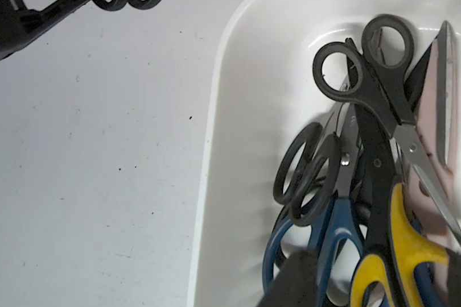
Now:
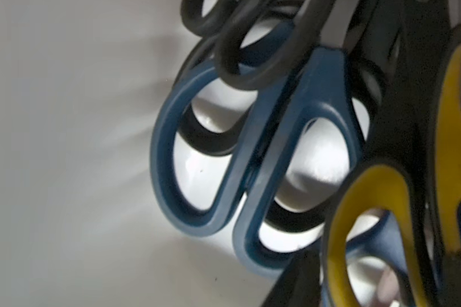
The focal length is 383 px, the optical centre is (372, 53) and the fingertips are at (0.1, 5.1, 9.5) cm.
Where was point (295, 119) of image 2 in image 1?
[330, 241]
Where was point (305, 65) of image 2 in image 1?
[332, 211]
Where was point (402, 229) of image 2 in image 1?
[380, 288]
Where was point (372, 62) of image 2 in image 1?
[364, 203]
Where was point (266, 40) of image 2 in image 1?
[312, 200]
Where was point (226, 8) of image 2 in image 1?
[293, 187]
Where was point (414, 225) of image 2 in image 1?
[391, 288]
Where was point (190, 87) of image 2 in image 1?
[279, 233]
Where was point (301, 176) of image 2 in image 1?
[342, 282]
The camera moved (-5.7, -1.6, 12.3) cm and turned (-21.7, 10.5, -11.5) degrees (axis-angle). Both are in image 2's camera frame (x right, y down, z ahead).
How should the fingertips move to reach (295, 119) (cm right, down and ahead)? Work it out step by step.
Match in image 1: (330, 241)
Lens distortion: small
With the camera's turn undone = (330, 241) rotated by (21.7, -10.5, 11.5) degrees = (243, 70)
Parallax in x = 243 - 295 = -52 px
Pixels from centre = 243 - 372 = -129 px
Depth = (focal length · move right - pixels from centre · move ahead) / parallax = (383 · (-5.7) - (-129) · 12.3) / (-52) = (-2183.1 - (-1586.7)) / (-52) = -596.4 / (-52) = 11.5 cm
Right of the camera ≈ -2.3 cm
Down from the camera ≈ 1.8 cm
Offset = (right, down, depth) - fingertips = (-2.3, 1.8, 11.5) - (0.1, 5.1, 9.5) = (-2.4, -3.3, 2.0) cm
Would the fingertips close on that exact spot? no
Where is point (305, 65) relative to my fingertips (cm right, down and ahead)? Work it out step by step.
Match in image 1: (332, 211)
Lens distortion: small
With the camera's turn undone = (332, 211) rotated by (21.7, -10.5, 11.5) degrees = (248, 44)
Parallax in x = 248 - 305 = -57 px
Pixels from centre = 248 - 372 = -124 px
Depth = (focal length · move right - pixels from centre · move ahead) / parallax = (383 · (-5.7) - (-124) · 12.3) / (-57) = (-2183.1 - (-1525.2)) / (-57) = -657.9 / (-57) = 11.5 cm
Right of the camera = (x - centre x) · depth / focal length = (305 - 372) · 11.5 / 383 = -2.0 cm
Down from the camera = (y - centre y) · depth / focal length = (65 - 53) · 11.5 / 383 = 0.4 cm
Offset = (right, down, depth) - fingertips = (-2.0, 0.4, 11.5) - (0.1, 5.1, 9.5) = (-2.1, -4.7, 2.0) cm
Would the fingertips close on that exact spot? no
